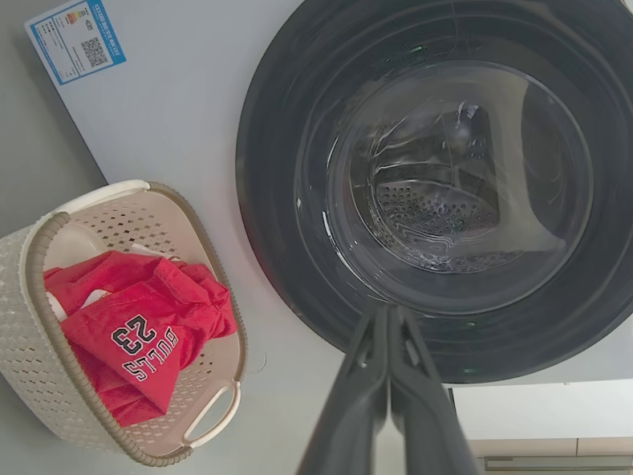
| greater camera distance (the spot at (x=227, y=109), the spot at (x=99, y=367)) | the spot at (x=227, y=109) |
| depth at the spot at (x=11, y=27) | 46.7 cm |
| range the spot at (x=161, y=65) to the spot at (x=12, y=4) | 17.3 cm |
| sensor-to-spot at (x=185, y=42) distance | 42.4 cm |
| real distance the spot at (x=227, y=109) to the spot at (x=185, y=42) | 7.1 cm |
| the spot at (x=99, y=367) ↔ the spot at (x=11, y=27) distance | 37.1 cm |
| the spot at (x=12, y=4) depth (from camera) | 46.2 cm |
